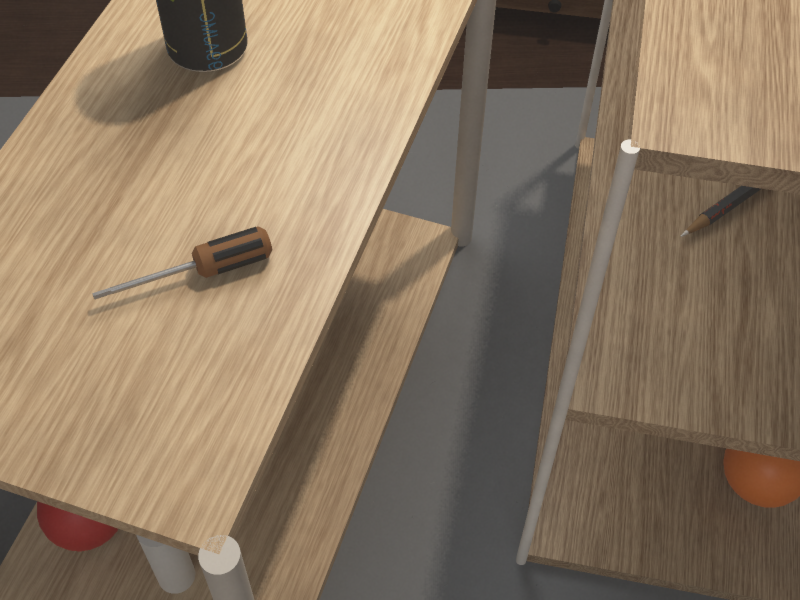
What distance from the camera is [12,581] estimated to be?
2.673ft

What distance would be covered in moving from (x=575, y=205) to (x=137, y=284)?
0.529 m

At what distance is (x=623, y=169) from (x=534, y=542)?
437 millimetres

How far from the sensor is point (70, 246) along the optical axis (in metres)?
0.630

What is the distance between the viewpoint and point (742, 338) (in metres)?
0.675

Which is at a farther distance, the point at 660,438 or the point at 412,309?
the point at 412,309

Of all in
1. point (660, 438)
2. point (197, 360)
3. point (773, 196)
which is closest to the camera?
point (197, 360)

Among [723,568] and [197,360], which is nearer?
[197,360]

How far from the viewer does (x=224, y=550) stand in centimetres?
52.6

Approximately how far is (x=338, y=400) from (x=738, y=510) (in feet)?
1.074

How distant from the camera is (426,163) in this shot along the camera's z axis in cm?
107.1

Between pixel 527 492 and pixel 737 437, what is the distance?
265 millimetres

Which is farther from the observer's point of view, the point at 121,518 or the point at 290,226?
the point at 290,226

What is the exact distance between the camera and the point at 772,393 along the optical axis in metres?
0.653

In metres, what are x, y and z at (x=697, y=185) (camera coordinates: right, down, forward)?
(0.202, -0.078, 0.746)

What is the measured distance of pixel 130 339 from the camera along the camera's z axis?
1.949 feet

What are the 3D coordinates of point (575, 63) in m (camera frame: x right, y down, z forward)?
(0.380, -0.512, 2.382)

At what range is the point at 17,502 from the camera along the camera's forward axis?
864mm

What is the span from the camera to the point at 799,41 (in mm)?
501

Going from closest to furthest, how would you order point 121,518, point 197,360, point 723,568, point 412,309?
1. point 121,518
2. point 197,360
3. point 723,568
4. point 412,309

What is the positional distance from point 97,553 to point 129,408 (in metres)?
0.304

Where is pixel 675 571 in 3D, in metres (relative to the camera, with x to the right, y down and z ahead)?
(0.206, 0.203, 0.823)

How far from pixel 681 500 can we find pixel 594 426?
8.9cm
